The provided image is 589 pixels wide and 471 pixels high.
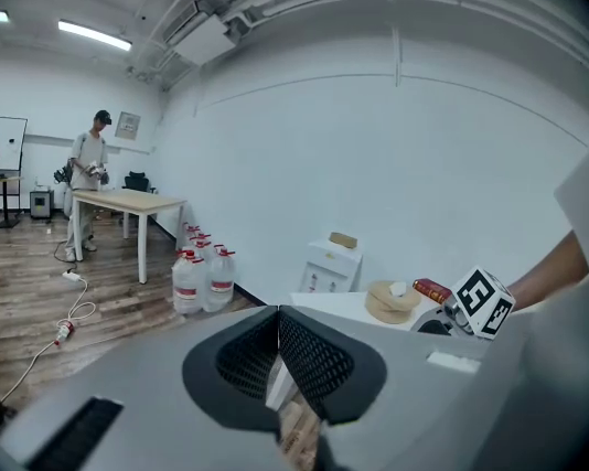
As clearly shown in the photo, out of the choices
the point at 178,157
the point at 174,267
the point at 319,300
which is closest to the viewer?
the point at 319,300

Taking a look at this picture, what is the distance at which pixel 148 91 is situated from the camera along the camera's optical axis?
78.34 inches

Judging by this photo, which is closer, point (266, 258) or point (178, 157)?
point (266, 258)

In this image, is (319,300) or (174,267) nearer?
(319,300)

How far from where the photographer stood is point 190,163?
6.360ft

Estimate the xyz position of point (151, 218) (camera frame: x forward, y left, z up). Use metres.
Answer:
(2.734, 2.929, 0.297)

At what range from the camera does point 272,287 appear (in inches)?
56.50

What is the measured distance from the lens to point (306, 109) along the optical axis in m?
1.156

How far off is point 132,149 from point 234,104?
2842mm

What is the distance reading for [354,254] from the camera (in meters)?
0.903

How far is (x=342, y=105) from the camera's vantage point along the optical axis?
1.028 m

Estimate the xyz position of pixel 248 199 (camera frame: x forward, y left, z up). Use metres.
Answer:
(1.482, 0.424, 0.337)

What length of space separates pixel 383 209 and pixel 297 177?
66.6cm

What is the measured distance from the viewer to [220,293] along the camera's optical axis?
1.349 metres

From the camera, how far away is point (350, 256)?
2.806ft

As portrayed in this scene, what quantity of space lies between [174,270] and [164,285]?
543mm

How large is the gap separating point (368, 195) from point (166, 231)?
3.102 meters

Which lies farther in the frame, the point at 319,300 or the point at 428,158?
the point at 428,158

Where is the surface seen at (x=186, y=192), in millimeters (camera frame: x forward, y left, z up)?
(1991, 1487, 584)

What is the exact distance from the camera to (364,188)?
1.038m

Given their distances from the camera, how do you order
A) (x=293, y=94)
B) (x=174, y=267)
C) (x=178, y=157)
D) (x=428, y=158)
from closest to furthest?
(x=428, y=158), (x=174, y=267), (x=293, y=94), (x=178, y=157)

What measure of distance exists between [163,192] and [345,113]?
3028 mm

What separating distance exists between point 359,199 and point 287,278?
82.3 centimetres
